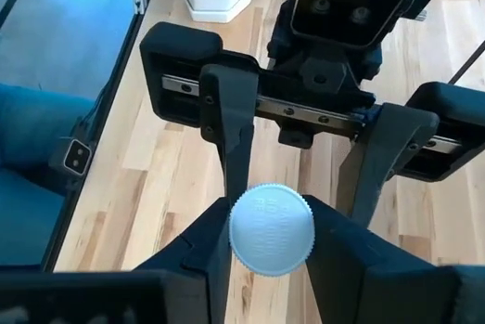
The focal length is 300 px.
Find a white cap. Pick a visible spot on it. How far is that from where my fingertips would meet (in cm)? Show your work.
Where the fingertips would meet: pixel (269, 209), depth: about 10.9 cm
White cap: pixel (272, 221), depth: about 9.0 cm
Forward = object depth - fingertip depth = 9.0 - 10.9 = -1.9 cm
Right of the fingertips: about -0.1 cm
Down from the fingertips: about 0.1 cm
Total distance = sqrt(forward^2 + right^2 + down^2) = sqrt((-1.9)^2 + (-0.1)^2 + 0.1^2) = 1.9 cm
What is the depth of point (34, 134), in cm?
69.0
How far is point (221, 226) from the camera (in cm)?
8.0
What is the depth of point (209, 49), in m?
0.15
